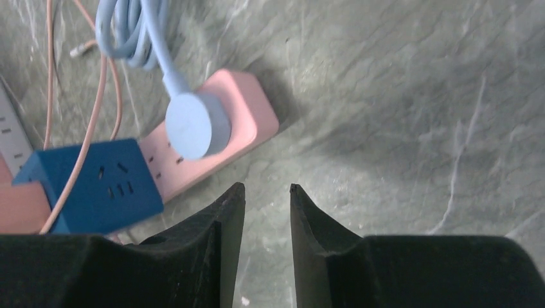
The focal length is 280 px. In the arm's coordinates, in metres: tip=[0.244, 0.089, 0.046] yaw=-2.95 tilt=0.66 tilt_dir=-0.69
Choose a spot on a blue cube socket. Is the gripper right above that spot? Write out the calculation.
Blue cube socket: pixel (114, 198)
Going straight down, the gripper lands at: (295, 162)
Gap right in the image ≈ -0.092 m
Gap up in the image ≈ -0.017 m
Image right, in the arm's axes = (cos(yaw), sin(yaw)) = (cos(-2.95), sin(-2.95)) = (-0.982, -0.190)
Image up, in the arm's axes = (-sin(yaw), cos(yaw)) = (0.190, -0.982)
Move = gap right * image right + gap up * image up = -0.092 * (-0.982, -0.190) + (-0.017) * (0.190, -0.982) = (0.087, 0.034) m
Goal = tip + move = (0.244, 0.089) + (0.087, 0.034) = (0.331, 0.123) m
Distance to move = sqrt(0.087^2 + 0.034^2) = 0.093 m
Lined up (within 0.02 m)? 0.093 >= 0.02, so no
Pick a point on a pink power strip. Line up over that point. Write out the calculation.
Pink power strip: pixel (177, 173)
Going straight down, the gripper lands at: (295, 162)
Gap right in the image ≈ -0.069 m
Gap up in the image ≈ -0.007 m
Image right, in the arm's axes = (cos(yaw), sin(yaw)) = (cos(-2.95), sin(-2.95)) = (-0.982, -0.190)
Image up, in the arm's axes = (-sin(yaw), cos(yaw)) = (0.190, -0.982)
Move = gap right * image right + gap up * image up = -0.069 * (-0.982, -0.190) + (-0.007) * (0.190, -0.982) = (0.066, 0.020) m
Goal = tip + move = (0.244, 0.089) + (0.066, 0.020) = (0.310, 0.109) m
Distance to move = sqrt(0.066^2 + 0.020^2) = 0.069 m
Lined up to begin with (within 0.02 m)? 0.069 >= 0.02, so no
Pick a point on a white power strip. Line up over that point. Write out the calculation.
White power strip: pixel (16, 149)
Going straight down, the gripper lands at: (295, 162)
Gap right in the image ≈ -0.329 m
Gap up in the image ≈ -0.037 m, ignoring height (the point only appears above the landing spot because of the viewpoint)
Image right, in the arm's axes = (cos(yaw), sin(yaw)) = (cos(-2.95), sin(-2.95)) = (-0.982, -0.190)
Image up, in the arm's axes = (-sin(yaw), cos(yaw)) = (0.190, -0.982)
Move = gap right * image right + gap up * image up = -0.329 * (-0.982, -0.190) + (-0.037) * (0.190, -0.982) = (0.316, 0.099) m
Goal = tip + move = (0.244, 0.089) + (0.316, 0.099) = (0.560, 0.188) m
Distance to move = sqrt(0.316^2 + 0.099^2) = 0.331 m
Lined up to begin with (within 0.02 m)? 0.331 >= 0.02, so no
